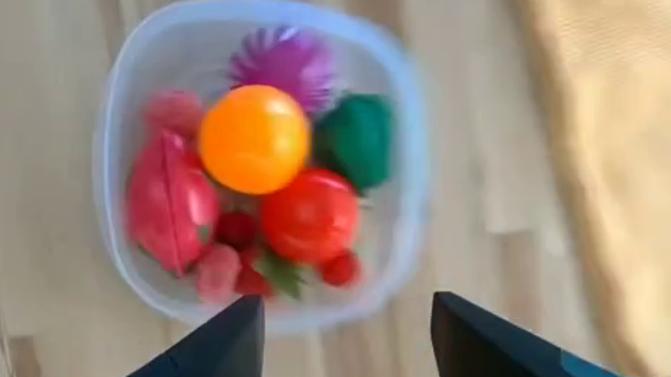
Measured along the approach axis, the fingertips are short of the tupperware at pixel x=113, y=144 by 181 millimetres.
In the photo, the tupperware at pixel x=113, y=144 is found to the left of the gripper.
